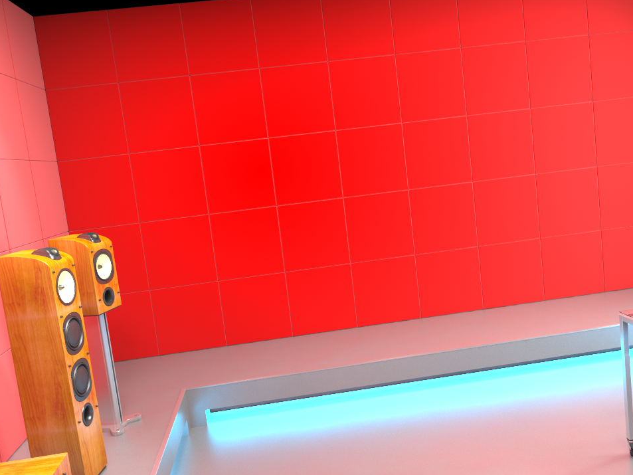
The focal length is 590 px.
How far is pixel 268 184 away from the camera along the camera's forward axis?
433cm

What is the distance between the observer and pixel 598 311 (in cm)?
418

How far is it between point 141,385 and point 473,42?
3363 mm

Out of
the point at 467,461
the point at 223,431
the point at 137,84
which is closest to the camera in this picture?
the point at 467,461

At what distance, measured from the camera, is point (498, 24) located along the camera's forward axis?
14.3ft

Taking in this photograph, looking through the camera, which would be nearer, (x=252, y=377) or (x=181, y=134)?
(x=252, y=377)

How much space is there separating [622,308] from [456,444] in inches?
75.8

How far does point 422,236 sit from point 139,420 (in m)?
2.39

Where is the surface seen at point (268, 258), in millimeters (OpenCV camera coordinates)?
(-356, 158, 4393)

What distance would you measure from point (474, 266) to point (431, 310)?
0.48m

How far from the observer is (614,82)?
4485mm

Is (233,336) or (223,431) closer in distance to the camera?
(223,431)

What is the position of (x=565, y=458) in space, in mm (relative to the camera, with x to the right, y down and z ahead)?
(1186, 1053, 2804)

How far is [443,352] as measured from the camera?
376 centimetres

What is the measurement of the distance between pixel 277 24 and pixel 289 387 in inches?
99.2

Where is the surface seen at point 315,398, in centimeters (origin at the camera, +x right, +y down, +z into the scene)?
(0, 106, 388)

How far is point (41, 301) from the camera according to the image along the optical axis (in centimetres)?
246

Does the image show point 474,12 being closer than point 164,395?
No

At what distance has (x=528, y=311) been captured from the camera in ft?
14.5

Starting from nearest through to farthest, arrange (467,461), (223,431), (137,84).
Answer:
(467,461)
(223,431)
(137,84)

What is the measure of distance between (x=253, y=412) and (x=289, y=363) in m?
0.38

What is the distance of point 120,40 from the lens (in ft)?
13.5

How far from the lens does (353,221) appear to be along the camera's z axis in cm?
442
